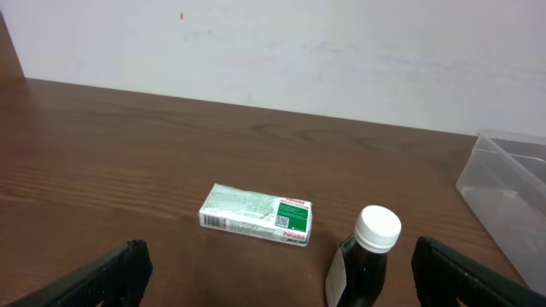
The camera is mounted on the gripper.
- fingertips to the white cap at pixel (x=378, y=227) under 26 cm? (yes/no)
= Yes
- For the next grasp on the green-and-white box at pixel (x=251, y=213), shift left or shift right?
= left
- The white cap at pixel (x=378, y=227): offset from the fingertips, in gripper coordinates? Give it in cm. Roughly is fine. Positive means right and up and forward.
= 7, -6, 8
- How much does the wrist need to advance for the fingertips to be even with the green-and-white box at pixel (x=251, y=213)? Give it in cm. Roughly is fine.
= 17
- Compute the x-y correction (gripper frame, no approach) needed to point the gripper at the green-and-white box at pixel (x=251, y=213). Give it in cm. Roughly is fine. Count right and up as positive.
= -3, -12
